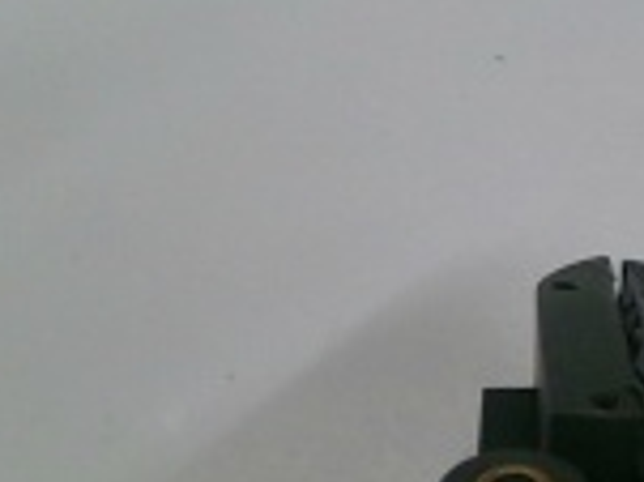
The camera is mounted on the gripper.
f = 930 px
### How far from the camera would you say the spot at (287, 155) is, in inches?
5.0 in

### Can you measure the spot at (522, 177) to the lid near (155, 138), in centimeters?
4.8 cm

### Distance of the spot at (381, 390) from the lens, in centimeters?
10.7 cm

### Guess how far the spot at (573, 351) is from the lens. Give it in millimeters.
81 mm

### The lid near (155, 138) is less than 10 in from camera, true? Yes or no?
yes

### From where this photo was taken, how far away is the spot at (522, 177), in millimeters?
124 mm

